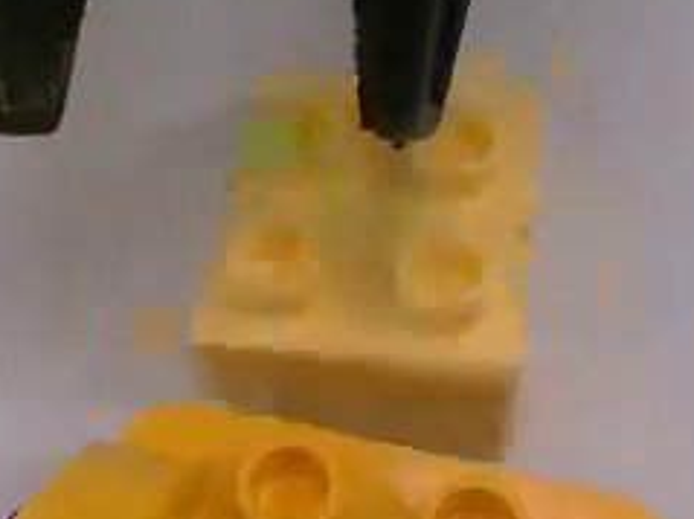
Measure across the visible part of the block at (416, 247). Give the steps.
Real size ≈ 3.1 cm
Endpoints: (228, 210), (524, 269)
Size in pixels = sqrt((524 - 228)^2 + (269 - 210)^2) = 302 px
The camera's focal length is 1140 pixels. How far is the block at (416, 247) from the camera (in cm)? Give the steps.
Depth = focal length * real size / size in pixels = 1140 * 3.1 / 302 = 11.7 cm
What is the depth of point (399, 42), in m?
0.087
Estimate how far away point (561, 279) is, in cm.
13.4
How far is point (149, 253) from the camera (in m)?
0.141
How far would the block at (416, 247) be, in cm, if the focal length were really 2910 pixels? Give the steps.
Depth = focal length * real size / size in pixels = 2910 * 3.1 / 302 = 29.9 cm
